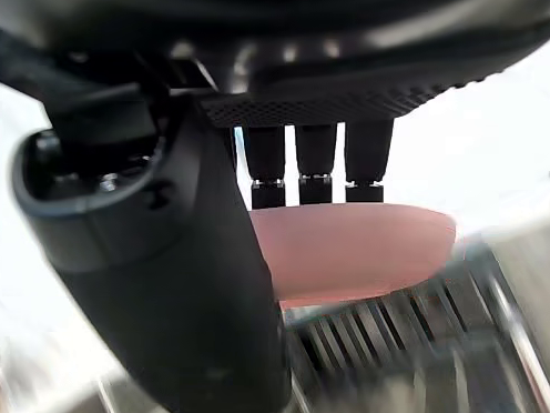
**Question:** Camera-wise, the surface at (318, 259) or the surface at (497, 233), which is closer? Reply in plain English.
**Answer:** For the surface at (318, 259) versus the surface at (497, 233), closer to the camera is the surface at (318, 259).

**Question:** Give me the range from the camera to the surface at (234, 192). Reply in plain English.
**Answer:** The surface at (234, 192) has a depth from the camera of 6.3 centimetres.

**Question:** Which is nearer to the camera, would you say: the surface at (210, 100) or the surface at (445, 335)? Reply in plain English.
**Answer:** The surface at (210, 100) and the surface at (445, 335) differ in depth, and the closer of them is the surface at (210, 100).

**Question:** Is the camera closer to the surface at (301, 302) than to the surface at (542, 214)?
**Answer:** Yes

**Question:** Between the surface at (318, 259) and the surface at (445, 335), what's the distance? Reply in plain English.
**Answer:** In the real scene, the surface at (318, 259) and the surface at (445, 335) are separated by 22.7 centimetres, point to point.

